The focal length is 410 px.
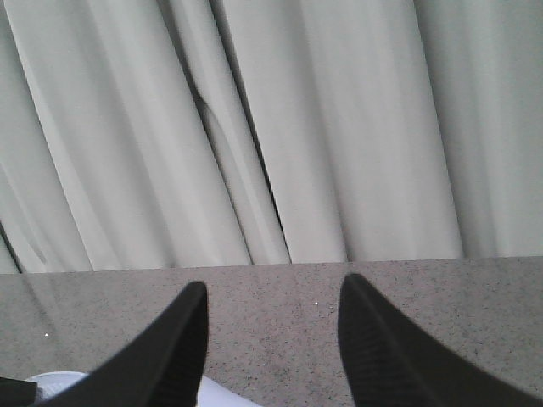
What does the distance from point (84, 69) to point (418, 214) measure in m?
0.57

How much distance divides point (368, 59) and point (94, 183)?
1.713ft

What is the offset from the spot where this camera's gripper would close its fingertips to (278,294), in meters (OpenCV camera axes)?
(0.005, 0.116, 0.498)

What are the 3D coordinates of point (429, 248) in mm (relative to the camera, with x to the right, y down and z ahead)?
(223, 77, 601)

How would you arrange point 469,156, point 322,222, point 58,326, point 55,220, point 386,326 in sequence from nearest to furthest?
point 386,326 < point 469,156 < point 322,222 < point 58,326 < point 55,220

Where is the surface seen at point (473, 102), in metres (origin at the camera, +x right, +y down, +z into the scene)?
(0.250, -0.116, 0.526)

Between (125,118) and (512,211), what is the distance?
62.0cm

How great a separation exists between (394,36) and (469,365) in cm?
50.6

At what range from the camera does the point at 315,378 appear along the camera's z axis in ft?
1.46

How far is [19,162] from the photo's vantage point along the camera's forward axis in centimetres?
79.6

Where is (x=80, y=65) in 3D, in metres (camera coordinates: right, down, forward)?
(-0.318, -0.211, 0.685)

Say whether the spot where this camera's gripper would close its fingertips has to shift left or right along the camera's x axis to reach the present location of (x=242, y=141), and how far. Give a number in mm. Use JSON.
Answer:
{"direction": "left", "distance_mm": 51}

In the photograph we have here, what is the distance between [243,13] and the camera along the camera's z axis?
0.56m

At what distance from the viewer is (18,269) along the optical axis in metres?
0.97

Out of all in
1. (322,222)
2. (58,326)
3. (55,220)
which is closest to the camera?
(322,222)

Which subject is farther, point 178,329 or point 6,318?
point 6,318

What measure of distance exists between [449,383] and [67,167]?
2.636 ft

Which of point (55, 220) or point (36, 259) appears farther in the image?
point (36, 259)

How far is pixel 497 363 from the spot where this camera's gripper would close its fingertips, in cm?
38.5

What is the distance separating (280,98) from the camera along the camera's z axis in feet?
1.94

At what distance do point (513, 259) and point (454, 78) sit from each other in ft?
0.83

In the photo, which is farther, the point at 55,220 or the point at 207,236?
the point at 55,220

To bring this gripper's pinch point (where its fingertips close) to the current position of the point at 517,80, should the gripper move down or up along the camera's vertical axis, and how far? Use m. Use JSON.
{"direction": "up", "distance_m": 0.165}

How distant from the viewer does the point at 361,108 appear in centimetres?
58.6

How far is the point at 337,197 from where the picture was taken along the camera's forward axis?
650 mm

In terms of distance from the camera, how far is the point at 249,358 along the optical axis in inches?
19.72

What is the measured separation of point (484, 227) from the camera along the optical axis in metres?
0.58
